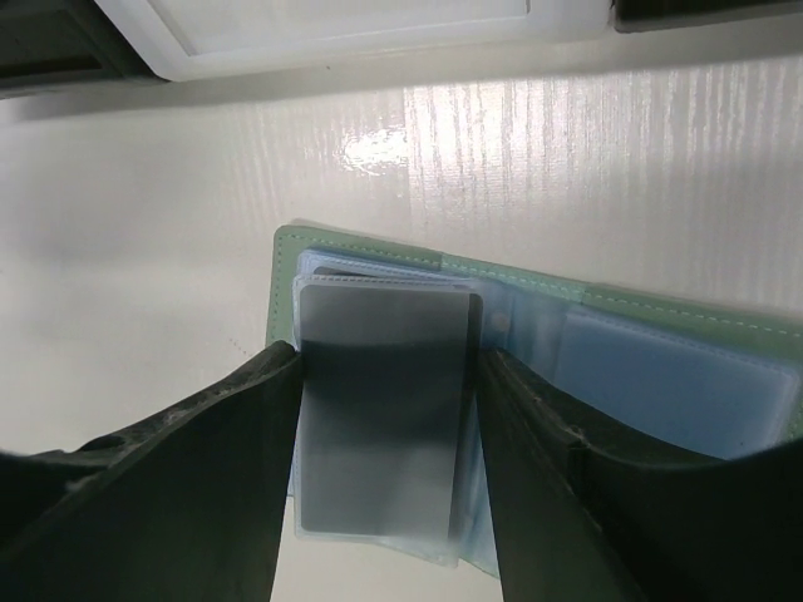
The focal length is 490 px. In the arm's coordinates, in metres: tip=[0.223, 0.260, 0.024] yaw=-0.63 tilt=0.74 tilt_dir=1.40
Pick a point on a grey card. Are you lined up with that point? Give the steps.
Grey card: pixel (383, 427)
Where the gripper would land if lowered straight down: (390, 358)
Gap right in the picture ≈ -0.002 m
Gap up in the picture ≈ -0.023 m
Picture right, in the arm's axes = (cos(yaw), sin(yaw)) = (cos(-0.63), sin(-0.63)) = (0.808, -0.589)
Picture up, in the arm's axes = (-sin(yaw), cos(yaw)) = (0.589, 0.808)
Move = gap right * picture right + gap up * picture up = -0.002 * (0.808, -0.589) + (-0.023) * (0.589, 0.808) = (-0.015, -0.017) m
New position = tip + move = (0.223, 0.260) + (-0.015, -0.017) = (0.208, 0.243) m
Distance to move = sqrt((-0.015)^2 + (-0.017)^2) = 0.023 m
Lined up (within 0.02 m)? 0.023 >= 0.02, so no
